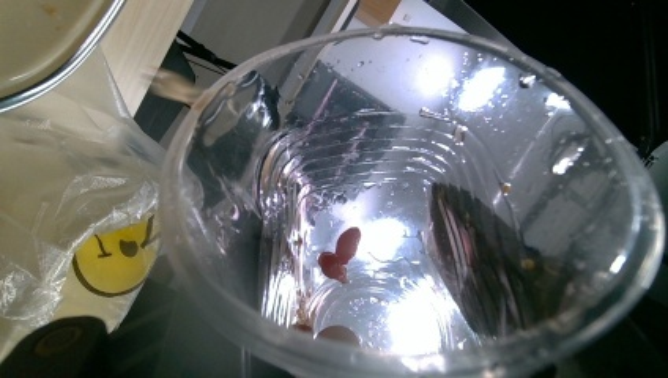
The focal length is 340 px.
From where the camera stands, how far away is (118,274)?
0.273m

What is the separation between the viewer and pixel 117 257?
0.888 ft

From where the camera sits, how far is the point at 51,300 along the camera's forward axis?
0.824 feet

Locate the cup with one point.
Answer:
(408, 196)

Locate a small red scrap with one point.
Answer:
[339, 254]

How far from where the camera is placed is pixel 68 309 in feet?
0.872
